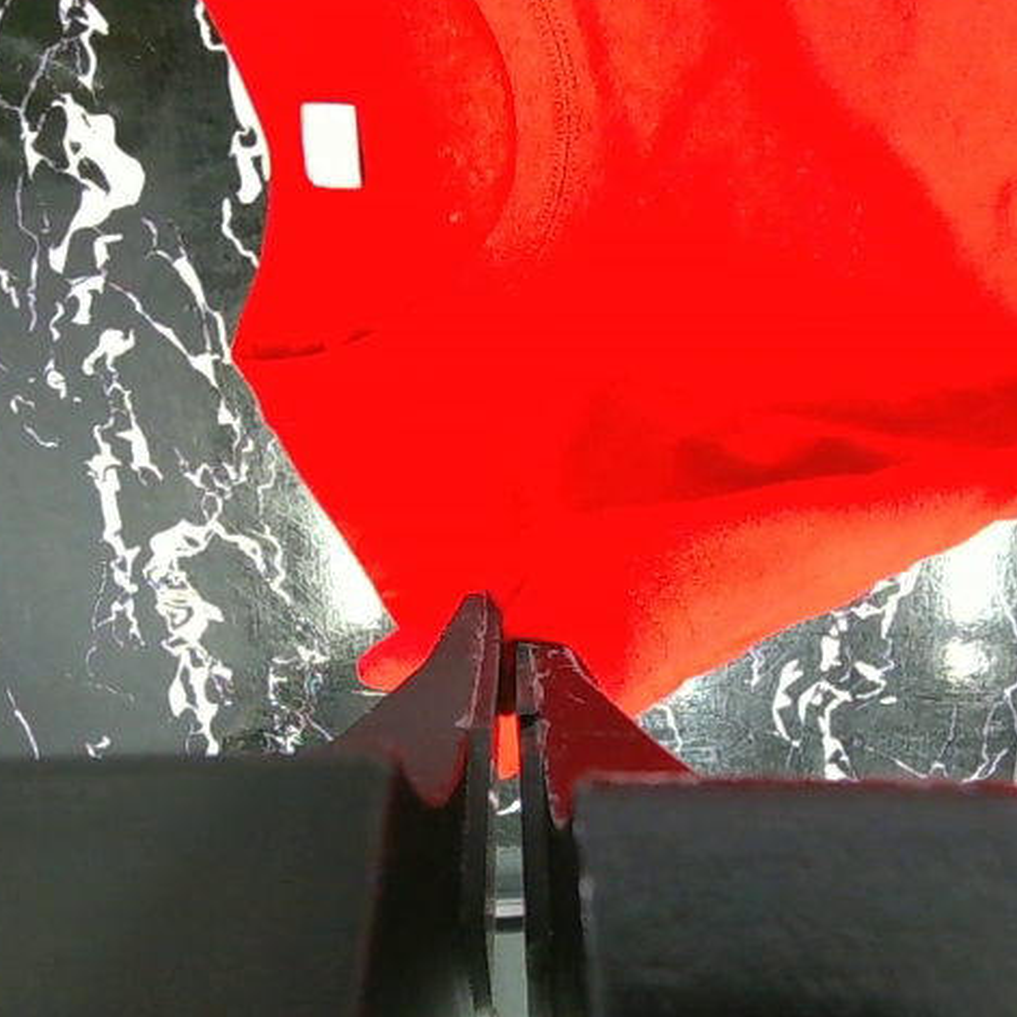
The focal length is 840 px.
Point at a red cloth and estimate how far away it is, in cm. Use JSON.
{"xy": [720, 296], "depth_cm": 29.7}
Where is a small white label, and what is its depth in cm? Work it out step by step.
Pixel: (327, 124)
Opposite edges: (329, 104), (334, 188)
Span in pixels = sqrt((334 - 329)**2 + (188 - 104)**2) = 84 px
Physical span ~ 2.7 cm
Depth = focal length * physical span / span in pixels = 840 * 2.7 / 84 = 27.0 cm
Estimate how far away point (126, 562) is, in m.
0.332
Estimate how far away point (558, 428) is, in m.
0.309
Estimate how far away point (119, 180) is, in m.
0.294
